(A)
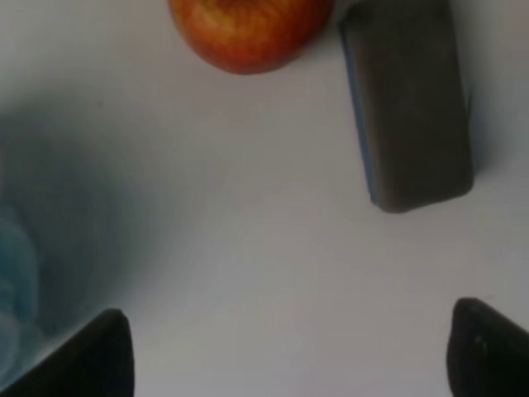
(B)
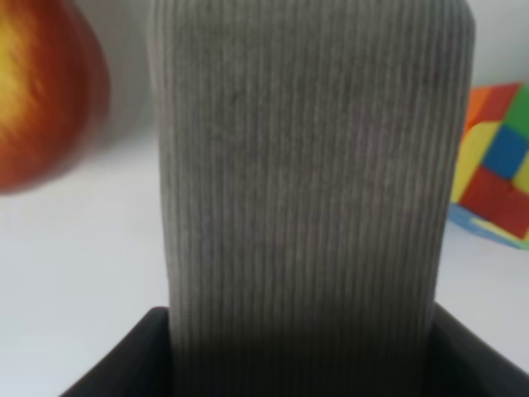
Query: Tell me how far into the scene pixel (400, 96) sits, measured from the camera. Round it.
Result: 9 cm from the camera.
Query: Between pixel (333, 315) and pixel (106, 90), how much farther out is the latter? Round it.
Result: About 8 cm further away.
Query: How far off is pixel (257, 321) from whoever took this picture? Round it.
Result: About 10 cm from the camera.
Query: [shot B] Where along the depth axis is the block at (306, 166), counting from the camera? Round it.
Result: Its depth is about 9 cm.
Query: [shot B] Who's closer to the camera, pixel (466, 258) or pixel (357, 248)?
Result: Pixel (357, 248) is closest.
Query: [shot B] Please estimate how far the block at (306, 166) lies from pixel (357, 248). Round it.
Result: Around 2 cm, point to point.
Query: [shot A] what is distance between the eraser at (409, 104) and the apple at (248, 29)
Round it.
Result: About 10 cm, straight-line.
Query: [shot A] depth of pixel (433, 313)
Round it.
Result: Roughly 29 cm from the viewpoint.
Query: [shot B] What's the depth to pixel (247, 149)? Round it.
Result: The camera is 9 cm from pixel (247, 149).
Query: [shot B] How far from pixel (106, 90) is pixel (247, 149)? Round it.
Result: About 11 cm.
